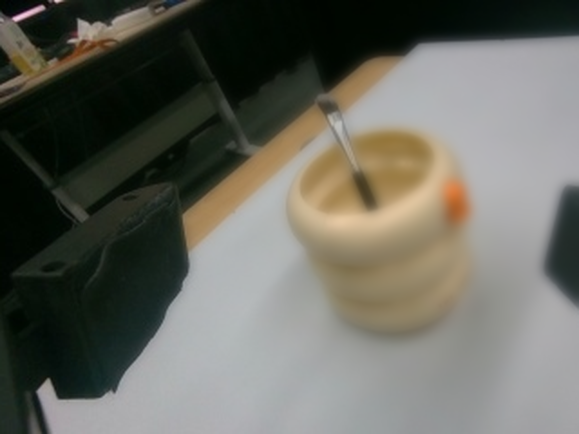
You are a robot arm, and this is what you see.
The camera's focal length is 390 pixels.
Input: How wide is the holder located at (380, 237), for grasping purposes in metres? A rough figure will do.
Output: 0.10 m
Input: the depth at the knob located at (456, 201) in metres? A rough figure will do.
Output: 0.20 m
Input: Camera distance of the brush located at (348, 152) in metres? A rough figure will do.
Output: 0.24 m
